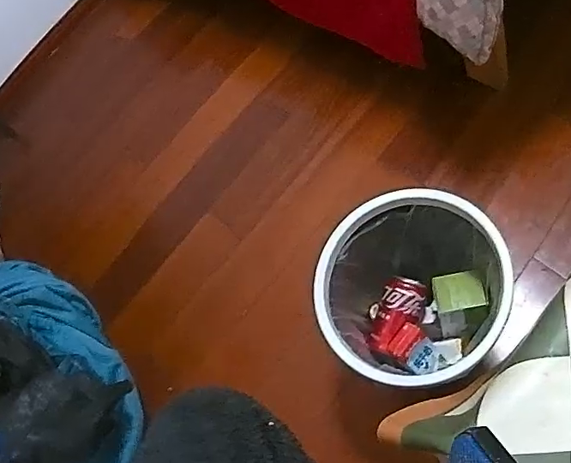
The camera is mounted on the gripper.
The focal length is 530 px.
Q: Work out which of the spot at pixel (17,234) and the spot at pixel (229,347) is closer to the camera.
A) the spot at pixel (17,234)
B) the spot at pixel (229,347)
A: B)
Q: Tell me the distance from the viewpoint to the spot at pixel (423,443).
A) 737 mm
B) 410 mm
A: B)
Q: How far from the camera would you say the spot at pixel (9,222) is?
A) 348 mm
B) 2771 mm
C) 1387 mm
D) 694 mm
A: C)
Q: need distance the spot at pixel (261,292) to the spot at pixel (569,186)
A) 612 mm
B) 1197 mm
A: A)
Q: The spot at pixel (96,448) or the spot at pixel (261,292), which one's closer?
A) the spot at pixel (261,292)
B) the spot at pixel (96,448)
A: B)
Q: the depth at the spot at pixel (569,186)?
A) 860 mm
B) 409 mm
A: A)
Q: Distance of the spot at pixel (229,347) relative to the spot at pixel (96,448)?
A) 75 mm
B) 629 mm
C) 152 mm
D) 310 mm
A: D)
